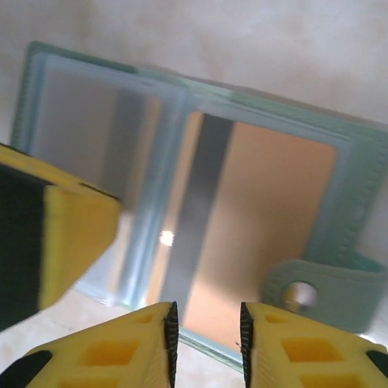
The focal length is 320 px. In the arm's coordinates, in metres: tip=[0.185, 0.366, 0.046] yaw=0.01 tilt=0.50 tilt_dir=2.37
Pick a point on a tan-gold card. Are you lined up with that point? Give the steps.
Tan-gold card: pixel (273, 210)
Going straight down, the gripper lands at: (241, 277)
Gap right in the image ≈ 0.012 m
Gap up in the image ≈ 0.028 m
Image right, in the arm's axes = (cos(yaw), sin(yaw)) = (cos(0.01), sin(0.01)) = (1.000, 0.010)
Image up, in the arm's axes = (-sin(yaw), cos(yaw)) = (-0.010, 1.000)
Move = gap right × image right + gap up × image up = 0.012 × (1.000, 0.010) + 0.028 × (-0.010, 1.000) = (0.012, 0.028) m
New position = tip + move = (0.185, 0.366) + (0.012, 0.028) = (0.197, 0.394) m
Distance to move = √(0.012² + 0.028²) = 0.030 m
Lined up (within 0.02 m)? 0.030 ≥ 0.02, so no
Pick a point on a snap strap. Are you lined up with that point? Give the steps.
Snap strap: pixel (329, 283)
Going straight down, the gripper lands at: (241, 277)
Gap right in the image ≈ 0.033 m
Gap up in the image ≈ 0.003 m
Image right, in the arm's axes = (cos(yaw), sin(yaw)) = (cos(0.01), sin(0.01)) = (1.000, 0.010)
Image up, in the arm's axes = (-sin(yaw), cos(yaw)) = (-0.010, 1.000)
Move = gap right × image right + gap up × image up = 0.033 × (1.000, 0.010) + 0.003 × (-0.010, 1.000) = (0.033, 0.003) m
New position = tip + move = (0.185, 0.366) + (0.033, 0.003) = (0.218, 0.369) m
Distance to move = √(0.033² + 0.003²) = 0.033 m
Lined up (within 0.02 m)? 0.033 ≥ 0.02, so no
